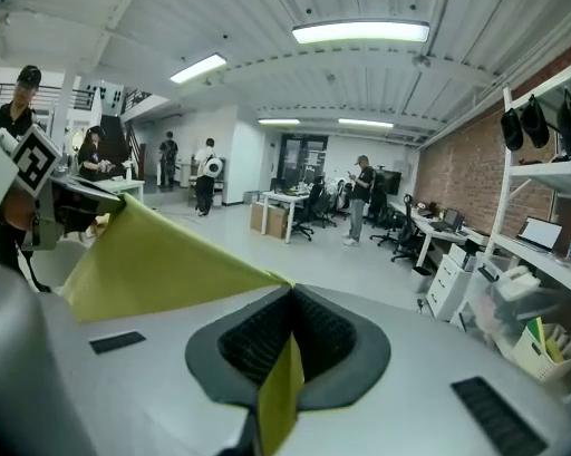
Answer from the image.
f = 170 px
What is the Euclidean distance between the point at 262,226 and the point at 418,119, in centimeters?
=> Estimated: 394.8 cm.
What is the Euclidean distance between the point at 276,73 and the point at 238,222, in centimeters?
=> Estimated: 276.5 cm.
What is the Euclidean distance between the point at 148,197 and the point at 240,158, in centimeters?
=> Estimated: 248.7 cm.
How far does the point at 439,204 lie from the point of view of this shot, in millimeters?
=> Looks like 2421 mm.
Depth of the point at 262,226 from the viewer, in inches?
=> Depth: 113.9 in.
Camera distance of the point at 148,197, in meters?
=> I'd estimate 3.216 m.
